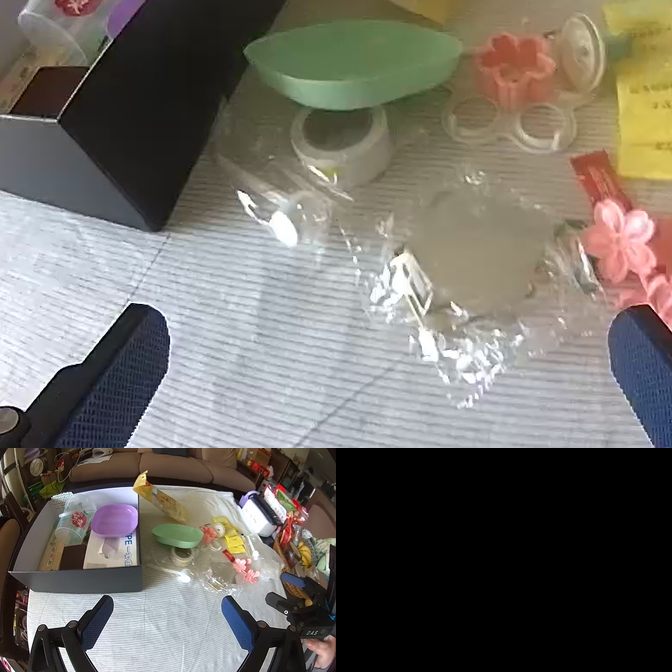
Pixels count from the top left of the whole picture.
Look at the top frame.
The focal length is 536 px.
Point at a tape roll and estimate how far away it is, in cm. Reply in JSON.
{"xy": [341, 137], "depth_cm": 31.7}
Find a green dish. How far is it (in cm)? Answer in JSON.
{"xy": [354, 63], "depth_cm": 30.4}
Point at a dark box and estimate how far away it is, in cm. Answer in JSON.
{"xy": [159, 102], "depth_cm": 30.8}
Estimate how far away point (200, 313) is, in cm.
28.8
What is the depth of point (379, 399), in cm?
24.5
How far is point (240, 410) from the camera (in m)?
0.250
